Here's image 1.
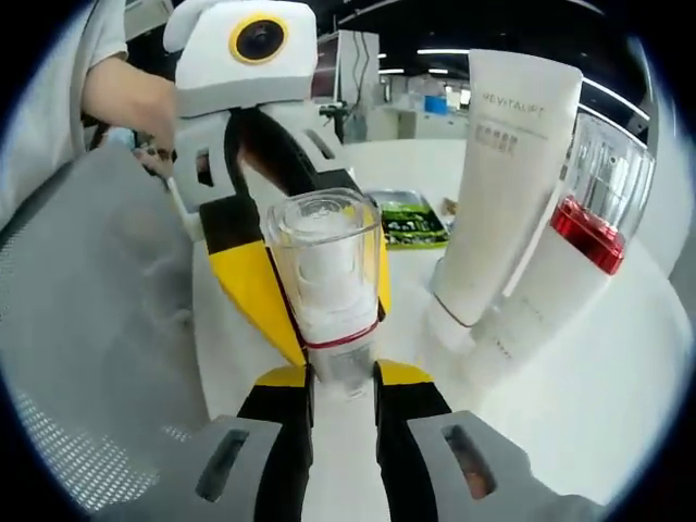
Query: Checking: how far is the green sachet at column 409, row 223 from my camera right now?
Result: Estimated at 281 mm.
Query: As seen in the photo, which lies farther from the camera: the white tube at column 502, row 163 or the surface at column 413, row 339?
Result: It would be the surface at column 413, row 339.
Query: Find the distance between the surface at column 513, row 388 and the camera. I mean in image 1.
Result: I'd estimate 117 mm.
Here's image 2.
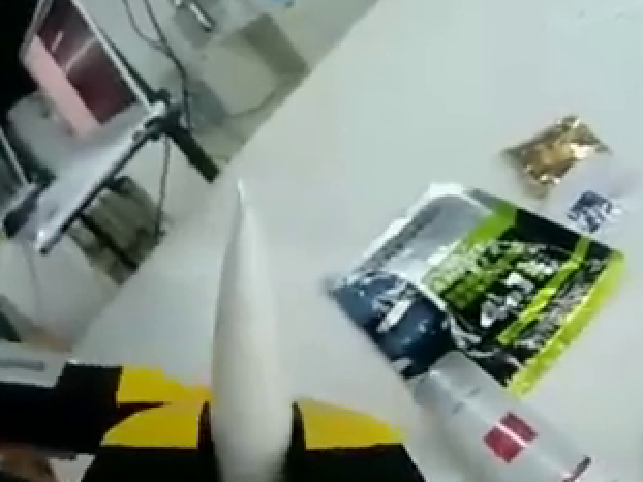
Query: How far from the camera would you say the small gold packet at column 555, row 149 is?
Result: Looks like 264 mm.
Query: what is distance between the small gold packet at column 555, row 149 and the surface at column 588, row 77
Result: ~96 mm
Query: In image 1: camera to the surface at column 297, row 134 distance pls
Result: About 105 mm.
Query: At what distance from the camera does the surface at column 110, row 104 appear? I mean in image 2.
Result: It's 586 mm away.
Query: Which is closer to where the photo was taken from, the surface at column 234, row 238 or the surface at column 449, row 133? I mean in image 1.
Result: The surface at column 234, row 238 sits closer.
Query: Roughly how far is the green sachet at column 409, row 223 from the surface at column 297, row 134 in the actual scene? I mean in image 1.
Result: 207 mm
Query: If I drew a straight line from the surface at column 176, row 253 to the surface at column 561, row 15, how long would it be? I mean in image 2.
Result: My estimate is 531 mm.
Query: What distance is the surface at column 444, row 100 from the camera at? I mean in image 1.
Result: About 2251 mm.
